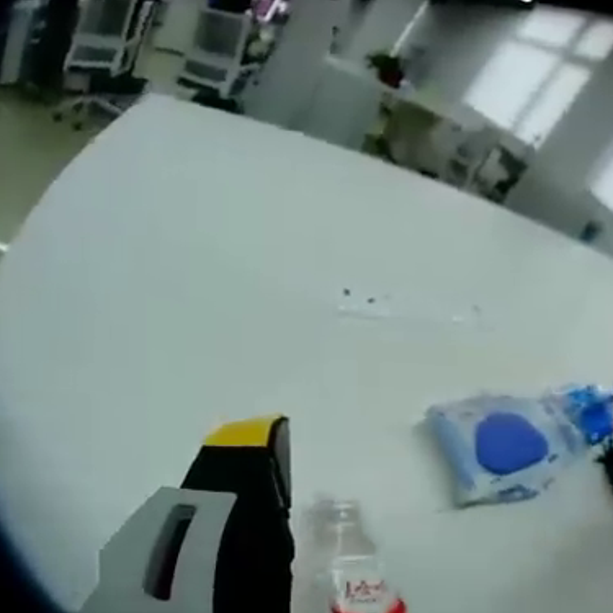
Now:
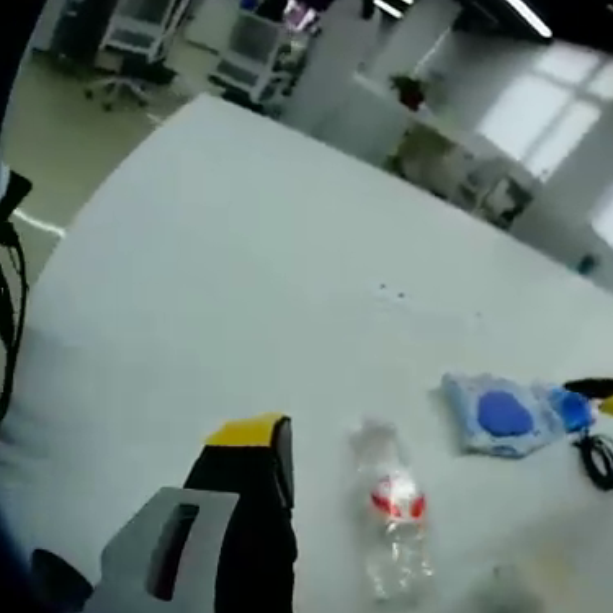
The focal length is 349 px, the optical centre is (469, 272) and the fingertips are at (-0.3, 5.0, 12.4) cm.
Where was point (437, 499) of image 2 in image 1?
[426, 571]
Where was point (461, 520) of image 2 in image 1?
[460, 595]
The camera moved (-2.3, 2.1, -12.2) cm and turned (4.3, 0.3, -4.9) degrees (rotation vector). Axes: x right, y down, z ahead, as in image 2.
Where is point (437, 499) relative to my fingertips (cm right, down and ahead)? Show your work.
Same point in image 1: (426, 571)
Lens distortion: too large to triangulate
Depth by eye ~ 30.1 cm
Right of the camera ~ -3.3 cm
Down from the camera ~ 23.2 cm
Offset = (right, down, depth) - fingertips = (-3.3, 23.2, 30.1) - (-0.3, 5.0, 12.4) = (-3.0, 18.2, 17.7) cm
Between the fingers? no
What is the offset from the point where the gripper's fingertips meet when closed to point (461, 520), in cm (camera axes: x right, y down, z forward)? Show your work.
Same point in image 1: (460, 595)
Lens distortion: too large to triangulate
Depth by eye ~ 29.4 cm
Right of the camera ~ -0.8 cm
Down from the camera ~ 25.7 cm
Offset = (right, down, depth) - fingertips = (-0.8, 25.7, 29.4) - (-0.3, 5.0, 12.4) = (-0.5, 20.7, 17.0) cm
Between the fingers? no
